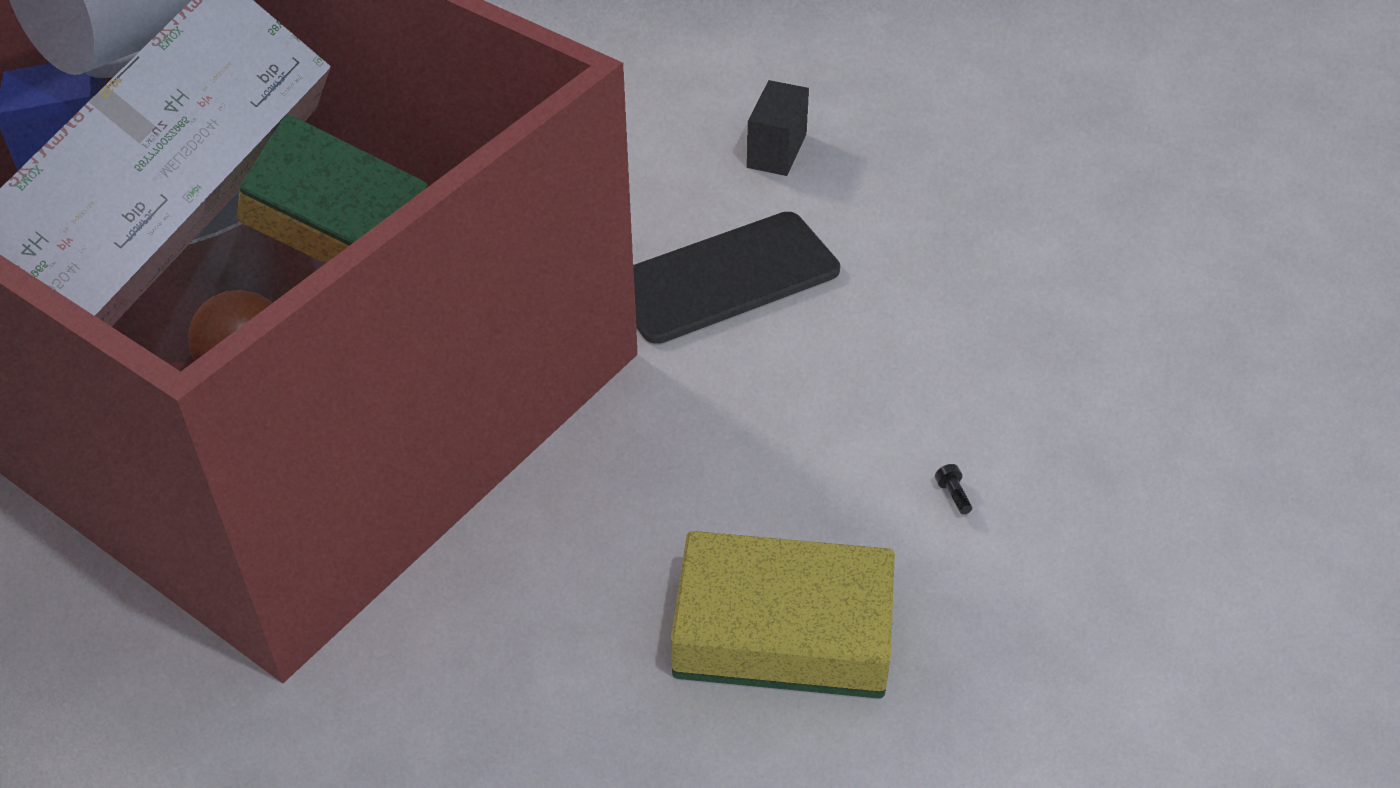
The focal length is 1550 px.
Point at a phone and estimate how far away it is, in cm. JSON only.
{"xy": [728, 276], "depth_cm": 101.4}
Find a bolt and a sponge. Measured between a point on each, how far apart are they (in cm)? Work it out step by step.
Bolt: at (952, 483), depth: about 89.1 cm
Sponge: at (320, 190), depth: about 84.1 cm
Difference across the image: about 38.6 cm
Depth difference = 89.1 - 84.1 = 5.0 cm
Distance = sqrt(difference across the image^2 + depth difference^2) = sqrt(38.6^2 + 5.0^2) = 38.9 cm
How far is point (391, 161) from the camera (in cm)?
99.5
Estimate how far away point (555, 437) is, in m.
0.93
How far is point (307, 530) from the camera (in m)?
0.77
